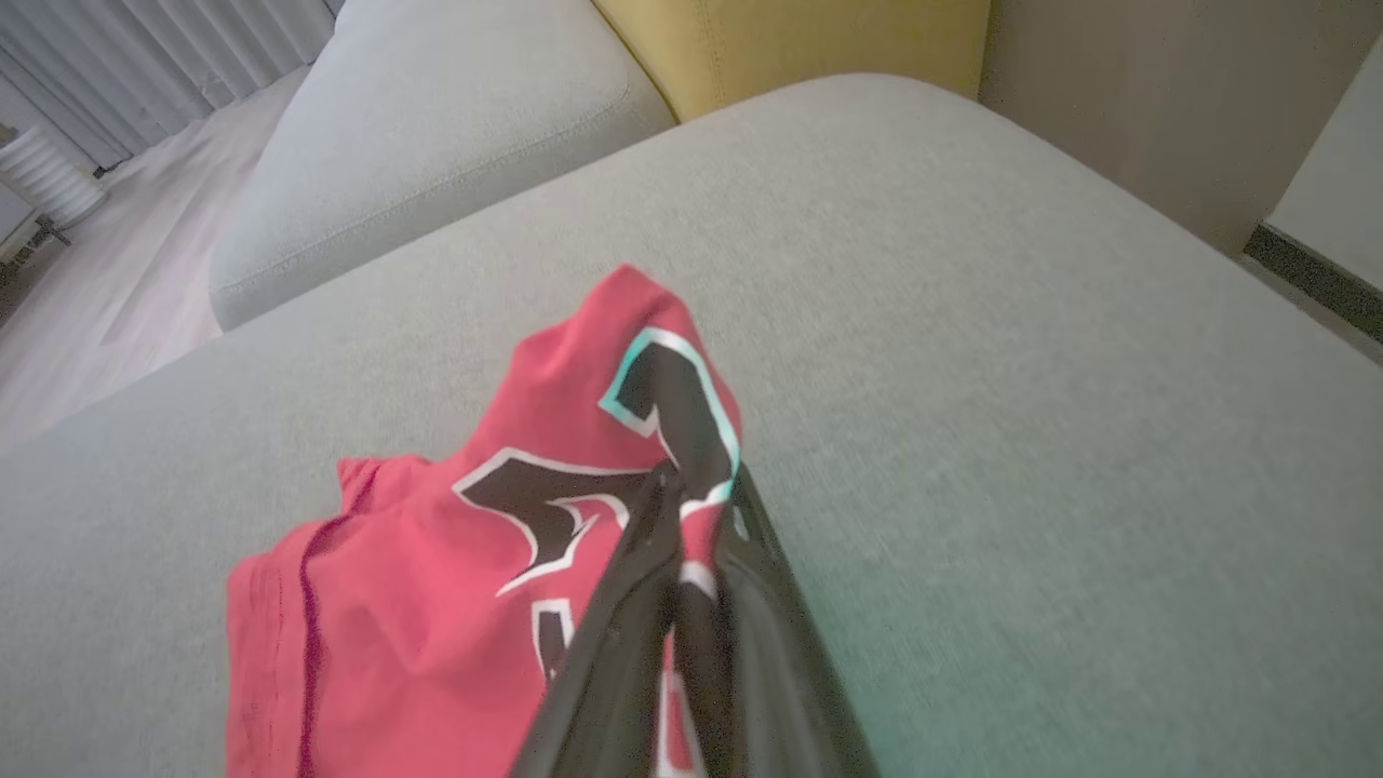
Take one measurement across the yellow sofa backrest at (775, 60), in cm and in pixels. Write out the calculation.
True span ≈ 35.1 cm
Edge pixels: (639, 60), (981, 60)
Span in the image = 981 - 639 = 342 px
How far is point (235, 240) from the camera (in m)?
0.565
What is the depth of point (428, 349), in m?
0.282
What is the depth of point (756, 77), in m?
0.476
